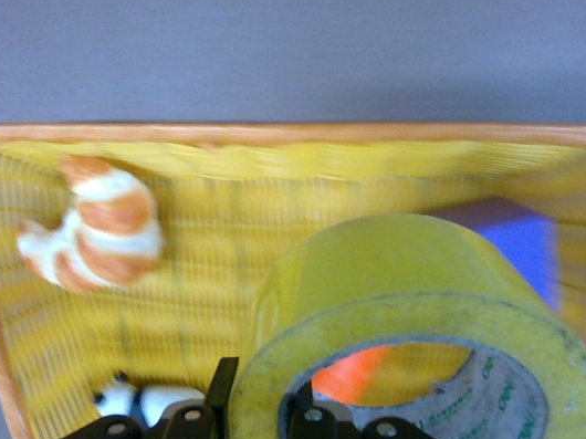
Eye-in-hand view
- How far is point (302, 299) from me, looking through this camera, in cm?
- 11.6 cm
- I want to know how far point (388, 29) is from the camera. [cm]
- 27.8 cm
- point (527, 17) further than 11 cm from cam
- yes
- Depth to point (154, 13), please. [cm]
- 28.2 cm
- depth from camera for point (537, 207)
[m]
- 0.273 m
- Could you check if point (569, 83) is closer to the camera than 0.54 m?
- yes
